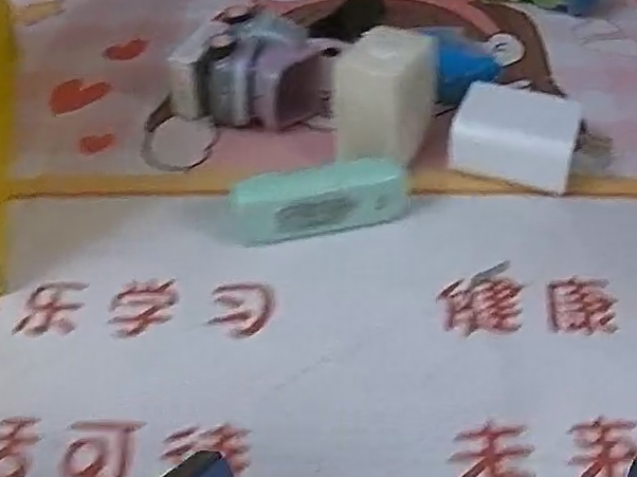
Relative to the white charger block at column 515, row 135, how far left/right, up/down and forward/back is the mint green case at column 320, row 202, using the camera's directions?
left 7.5cm, down 2.9cm, back 2.0cm

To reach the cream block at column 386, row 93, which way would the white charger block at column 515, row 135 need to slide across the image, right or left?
left

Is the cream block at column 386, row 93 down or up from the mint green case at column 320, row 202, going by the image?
up

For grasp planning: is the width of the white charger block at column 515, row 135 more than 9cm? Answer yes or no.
no

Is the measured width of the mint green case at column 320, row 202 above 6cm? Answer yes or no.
no

